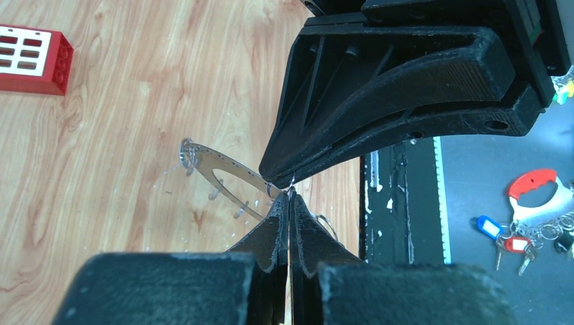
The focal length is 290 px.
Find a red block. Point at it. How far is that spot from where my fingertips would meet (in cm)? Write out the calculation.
Where the fingertips would meet: at (289, 199), depth ~ 14.9 cm
Red block: at (36, 51), depth ~ 31.3 cm
Forward = object depth - fingertip depth = 31.3 - 14.9 = 16.4 cm
Right of the fingertips ~ -27.5 cm
Down from the fingertips ~ -14.1 cm
Distance = sqrt(forward**2 + right**2 + down**2) = sqrt(16.4**2 + (-27.5)**2 + (-14.1)**2) = 35.0 cm
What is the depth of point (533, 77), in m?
0.092
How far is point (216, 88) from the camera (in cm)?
38.9
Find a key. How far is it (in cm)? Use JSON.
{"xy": [531, 253], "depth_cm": 43.7}
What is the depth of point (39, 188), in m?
0.308
